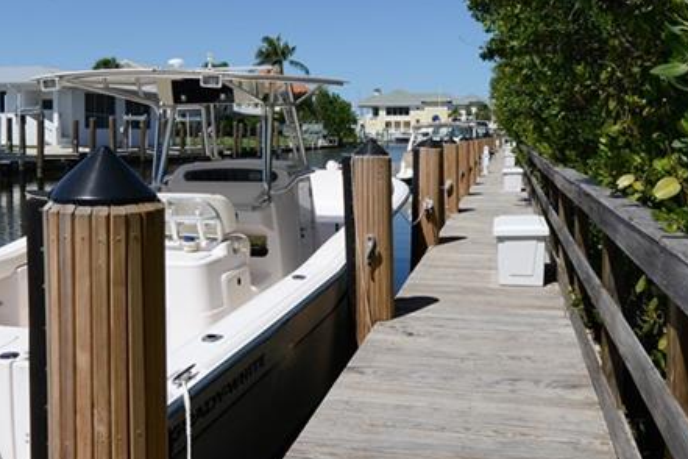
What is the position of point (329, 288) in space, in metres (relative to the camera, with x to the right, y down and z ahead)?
(-0.11, 0.41, 6.47)

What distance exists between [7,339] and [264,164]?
12.5 feet

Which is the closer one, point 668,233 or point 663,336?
point 668,233

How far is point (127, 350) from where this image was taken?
84.4 inches

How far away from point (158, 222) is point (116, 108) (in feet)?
153

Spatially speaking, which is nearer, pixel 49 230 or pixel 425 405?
pixel 49 230

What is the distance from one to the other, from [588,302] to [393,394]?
5.79 feet

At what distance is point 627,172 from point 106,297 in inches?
100

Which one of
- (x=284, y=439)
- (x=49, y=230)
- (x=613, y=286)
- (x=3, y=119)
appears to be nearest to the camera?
(x=49, y=230)

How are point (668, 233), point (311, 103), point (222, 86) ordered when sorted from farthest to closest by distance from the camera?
1. point (311, 103)
2. point (222, 86)
3. point (668, 233)

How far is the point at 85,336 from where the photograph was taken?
2106mm

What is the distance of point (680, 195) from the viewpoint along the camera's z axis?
317cm

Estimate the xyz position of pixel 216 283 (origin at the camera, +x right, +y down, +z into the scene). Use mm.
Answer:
(-877, 364, 6199)

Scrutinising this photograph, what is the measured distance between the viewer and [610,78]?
525 centimetres

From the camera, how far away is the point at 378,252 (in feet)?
20.7

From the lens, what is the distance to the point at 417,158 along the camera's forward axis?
11.3 meters

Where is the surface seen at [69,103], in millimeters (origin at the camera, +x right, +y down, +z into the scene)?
(-14547, -6651, 47196)

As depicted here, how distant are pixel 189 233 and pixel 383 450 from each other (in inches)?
128

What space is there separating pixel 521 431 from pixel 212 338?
1.61 meters

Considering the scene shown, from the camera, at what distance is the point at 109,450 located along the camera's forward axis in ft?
7.06

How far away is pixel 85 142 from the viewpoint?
1851 inches

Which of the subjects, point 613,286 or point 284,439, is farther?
point 284,439

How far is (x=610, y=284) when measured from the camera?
14.5 feet
